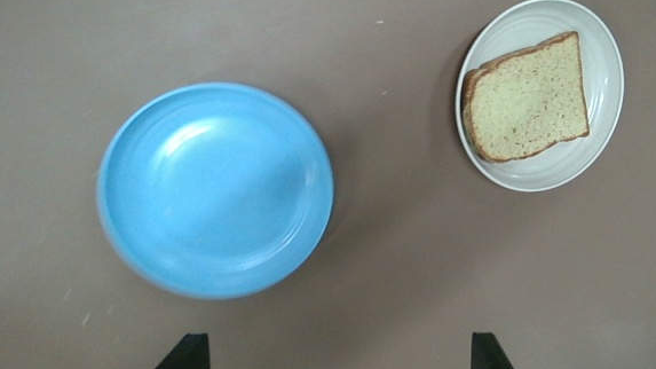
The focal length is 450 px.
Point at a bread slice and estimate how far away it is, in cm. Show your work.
Pixel: (524, 107)
Opposite edges: (511, 53), (546, 147)
Span in pixels = √((546 - 511)² + (147 - 53)²) = 100 px
Actual span ≈ 10.7 cm
Distance from the camera = focal length · actual span / span in pixels = 450 · 10.7 / 100 = 48.1 cm
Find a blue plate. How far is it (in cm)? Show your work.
Pixel: (214, 187)
Opposite edges: (97, 191), (332, 191)
Span in pixels = 332 - 97 = 235 px
Actual span ≈ 20.0 cm
Distance from the camera = focal length · actual span / span in pixels = 450 · 20.0 / 235 = 38.3 cm
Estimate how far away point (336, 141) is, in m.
0.43
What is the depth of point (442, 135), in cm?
46.0
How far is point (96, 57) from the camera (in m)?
0.37
